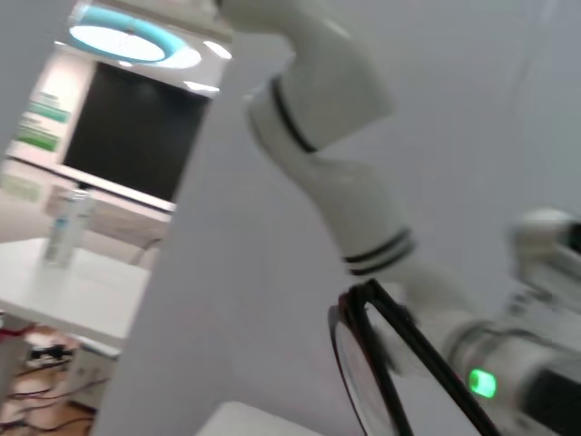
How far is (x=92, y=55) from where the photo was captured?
2.405 meters

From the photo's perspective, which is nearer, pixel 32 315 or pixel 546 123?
pixel 546 123

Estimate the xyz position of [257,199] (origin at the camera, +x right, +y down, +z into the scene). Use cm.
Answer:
(-5.6, -2.8, 77.6)

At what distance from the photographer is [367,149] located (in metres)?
0.754

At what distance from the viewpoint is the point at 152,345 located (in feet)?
2.631

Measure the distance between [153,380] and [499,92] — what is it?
2.055 ft

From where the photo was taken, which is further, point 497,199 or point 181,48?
point 181,48

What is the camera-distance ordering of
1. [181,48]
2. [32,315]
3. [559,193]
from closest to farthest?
[559,193]
[32,315]
[181,48]

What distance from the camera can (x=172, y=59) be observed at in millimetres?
2433

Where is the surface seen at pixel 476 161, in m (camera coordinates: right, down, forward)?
(0.239, -0.077, 0.736)

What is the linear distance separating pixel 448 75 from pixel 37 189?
7.001 ft

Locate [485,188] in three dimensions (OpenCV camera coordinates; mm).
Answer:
(251, -41, 735)

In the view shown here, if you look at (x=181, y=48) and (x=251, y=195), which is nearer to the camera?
(x=251, y=195)

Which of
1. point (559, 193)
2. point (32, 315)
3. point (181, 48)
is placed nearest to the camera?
point (559, 193)

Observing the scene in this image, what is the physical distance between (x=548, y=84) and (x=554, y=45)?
2.03 inches

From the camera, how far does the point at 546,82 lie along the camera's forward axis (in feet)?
2.386

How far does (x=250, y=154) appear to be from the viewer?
2.545ft

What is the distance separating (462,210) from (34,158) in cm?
218.6

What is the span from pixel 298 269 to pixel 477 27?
406 millimetres

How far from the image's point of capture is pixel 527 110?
2.393 feet

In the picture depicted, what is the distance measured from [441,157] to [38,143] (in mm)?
2154

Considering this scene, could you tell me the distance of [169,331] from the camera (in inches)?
31.45

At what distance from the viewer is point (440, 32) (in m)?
0.746
